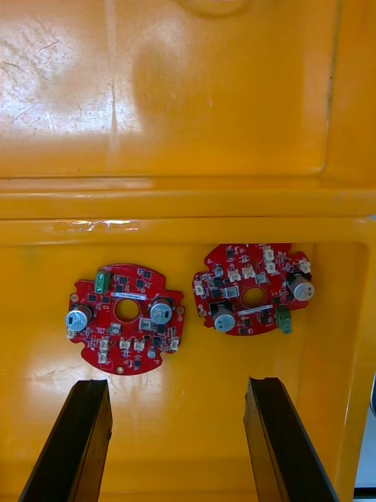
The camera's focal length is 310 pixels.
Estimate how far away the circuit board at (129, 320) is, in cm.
23.7
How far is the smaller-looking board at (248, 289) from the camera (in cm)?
22.7
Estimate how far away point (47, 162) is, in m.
0.223
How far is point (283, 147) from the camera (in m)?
0.223
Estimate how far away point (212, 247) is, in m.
0.238
